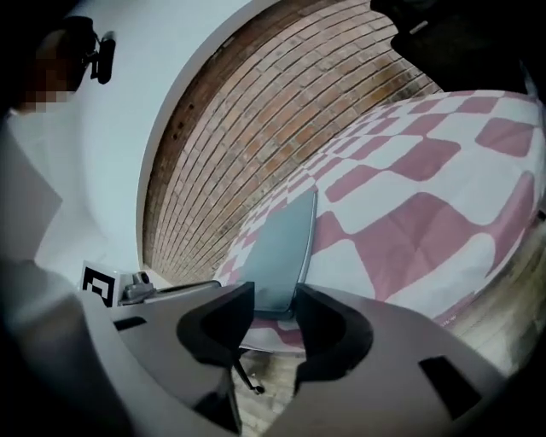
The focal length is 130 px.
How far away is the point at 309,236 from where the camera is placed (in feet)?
0.486

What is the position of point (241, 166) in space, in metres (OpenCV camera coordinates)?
(-0.166, -0.260, 0.607)

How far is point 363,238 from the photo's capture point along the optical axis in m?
0.106

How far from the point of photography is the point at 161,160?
0.622 m

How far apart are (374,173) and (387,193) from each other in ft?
0.170

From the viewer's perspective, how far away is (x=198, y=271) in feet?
4.035

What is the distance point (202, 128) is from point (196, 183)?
0.315m

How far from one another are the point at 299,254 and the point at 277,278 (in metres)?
0.036

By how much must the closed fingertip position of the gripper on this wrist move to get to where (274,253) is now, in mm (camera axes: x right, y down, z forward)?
(6, -6, 63)

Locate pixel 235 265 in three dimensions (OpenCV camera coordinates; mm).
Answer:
(-97, 116, 301)

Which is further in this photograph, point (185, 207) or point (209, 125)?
point (185, 207)

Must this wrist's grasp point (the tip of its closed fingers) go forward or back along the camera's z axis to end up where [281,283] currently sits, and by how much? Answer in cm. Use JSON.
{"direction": "forward", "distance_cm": 2.4}

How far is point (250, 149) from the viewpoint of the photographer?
55.9cm

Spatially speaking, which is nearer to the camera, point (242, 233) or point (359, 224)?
point (359, 224)

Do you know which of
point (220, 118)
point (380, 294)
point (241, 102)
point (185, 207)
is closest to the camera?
point (380, 294)

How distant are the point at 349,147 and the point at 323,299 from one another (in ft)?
1.166

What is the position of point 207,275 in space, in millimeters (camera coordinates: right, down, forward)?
(-723, 604, 1228)

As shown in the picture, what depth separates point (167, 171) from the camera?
0.658 m

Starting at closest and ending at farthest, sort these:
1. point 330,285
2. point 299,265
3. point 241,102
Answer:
point 330,285, point 299,265, point 241,102

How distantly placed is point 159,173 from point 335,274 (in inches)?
41.98

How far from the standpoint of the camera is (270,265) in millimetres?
159

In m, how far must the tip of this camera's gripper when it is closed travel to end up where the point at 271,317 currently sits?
0.052

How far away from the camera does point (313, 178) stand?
31.7 cm

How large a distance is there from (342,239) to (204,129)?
2.441 feet

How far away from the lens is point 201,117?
48.7 cm

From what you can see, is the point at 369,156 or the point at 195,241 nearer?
the point at 369,156

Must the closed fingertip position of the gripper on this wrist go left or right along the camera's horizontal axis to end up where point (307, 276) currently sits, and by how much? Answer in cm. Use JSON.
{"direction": "right", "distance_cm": 4.0}
